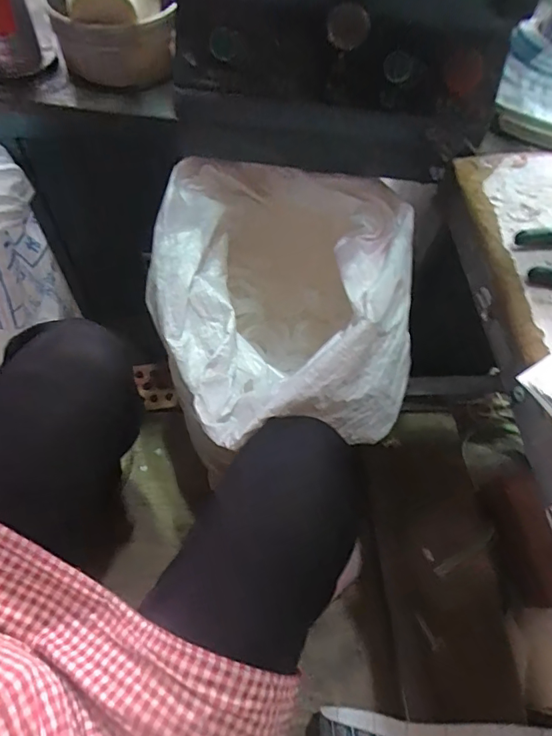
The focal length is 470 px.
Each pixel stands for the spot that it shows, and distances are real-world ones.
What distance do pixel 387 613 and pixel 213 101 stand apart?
2.668 ft

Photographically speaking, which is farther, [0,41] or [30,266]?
[30,266]

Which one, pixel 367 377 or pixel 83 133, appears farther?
pixel 83 133

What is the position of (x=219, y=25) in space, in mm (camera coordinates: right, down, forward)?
(-56, -341, 473)

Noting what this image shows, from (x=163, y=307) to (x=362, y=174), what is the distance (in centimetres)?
30.0

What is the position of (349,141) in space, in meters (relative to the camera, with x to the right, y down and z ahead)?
(0.086, -0.269, 0.562)

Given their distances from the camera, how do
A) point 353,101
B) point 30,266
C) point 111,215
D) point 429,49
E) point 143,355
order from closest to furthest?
point 429,49 → point 353,101 → point 30,266 → point 111,215 → point 143,355

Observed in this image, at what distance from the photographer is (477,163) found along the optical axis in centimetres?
46.8

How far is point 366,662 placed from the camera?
80.1 centimetres

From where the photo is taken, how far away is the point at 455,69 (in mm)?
473

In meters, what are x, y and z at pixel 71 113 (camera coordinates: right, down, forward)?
(-0.251, -0.313, 0.583)

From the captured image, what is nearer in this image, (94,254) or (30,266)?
(30,266)

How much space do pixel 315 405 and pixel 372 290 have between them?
0.444 feet

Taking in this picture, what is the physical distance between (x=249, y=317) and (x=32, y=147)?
15.13 inches

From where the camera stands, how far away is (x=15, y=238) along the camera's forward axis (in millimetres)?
683

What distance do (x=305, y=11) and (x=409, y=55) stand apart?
0.357ft

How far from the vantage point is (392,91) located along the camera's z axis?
1.635 ft

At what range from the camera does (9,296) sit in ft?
2.05

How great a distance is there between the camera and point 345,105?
0.52 m

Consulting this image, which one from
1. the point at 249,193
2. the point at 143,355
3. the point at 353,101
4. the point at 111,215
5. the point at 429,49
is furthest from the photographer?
the point at 143,355

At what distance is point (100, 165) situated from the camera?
705 mm

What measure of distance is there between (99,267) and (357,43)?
63.3 centimetres

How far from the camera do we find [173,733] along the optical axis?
335 mm
